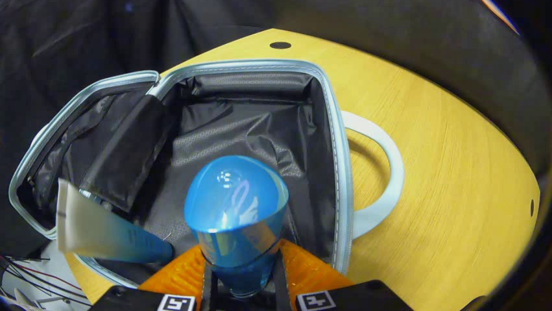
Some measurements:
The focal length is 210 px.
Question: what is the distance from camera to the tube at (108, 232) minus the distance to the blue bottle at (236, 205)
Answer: 2.1 centimeters

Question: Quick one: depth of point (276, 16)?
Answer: 51.9 centimeters

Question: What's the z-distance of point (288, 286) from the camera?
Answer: 8.3 centimeters

